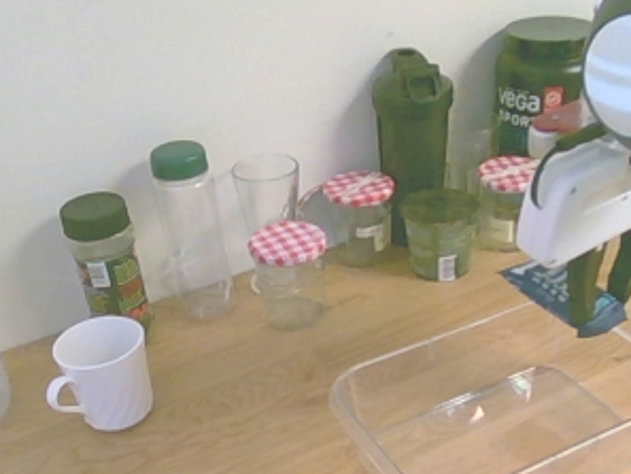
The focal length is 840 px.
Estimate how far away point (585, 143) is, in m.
0.580
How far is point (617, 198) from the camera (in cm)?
61.7
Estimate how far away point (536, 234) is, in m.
0.606
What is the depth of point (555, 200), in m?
0.583
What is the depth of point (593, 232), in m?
0.622
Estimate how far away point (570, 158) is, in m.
0.581
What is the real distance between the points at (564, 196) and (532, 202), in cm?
2.8
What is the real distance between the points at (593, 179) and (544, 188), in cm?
3.6
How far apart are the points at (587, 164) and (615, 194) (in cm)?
4.8
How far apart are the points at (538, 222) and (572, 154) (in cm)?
5.2
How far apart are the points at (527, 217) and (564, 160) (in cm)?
4.9
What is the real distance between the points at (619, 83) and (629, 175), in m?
0.179
